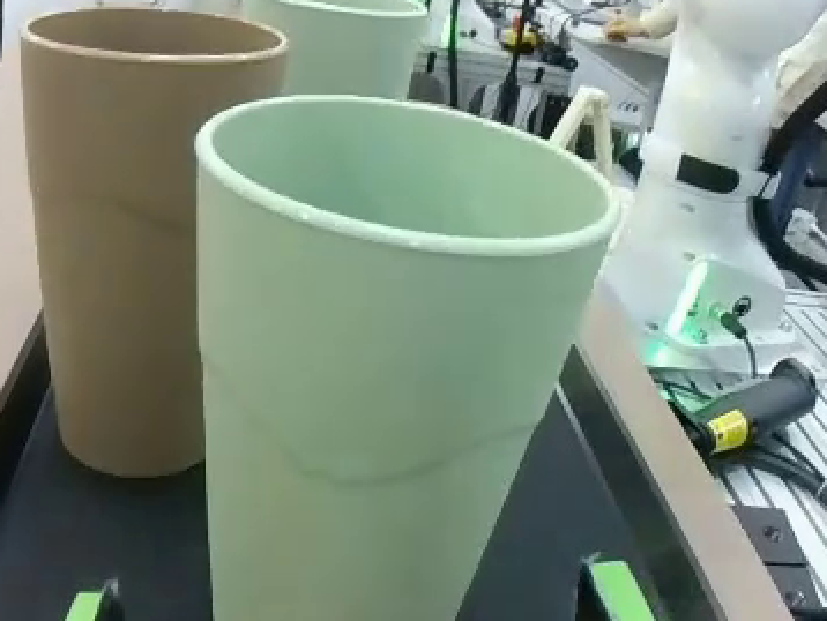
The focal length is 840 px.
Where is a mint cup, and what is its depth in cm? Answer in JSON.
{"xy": [400, 255], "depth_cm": 13.2}
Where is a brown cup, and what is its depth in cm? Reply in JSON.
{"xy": [123, 81], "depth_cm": 21.9}
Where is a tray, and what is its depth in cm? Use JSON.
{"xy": [40, 527], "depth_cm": 26.7}
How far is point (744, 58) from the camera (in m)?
0.660
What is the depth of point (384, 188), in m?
0.204
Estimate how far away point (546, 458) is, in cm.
34.7
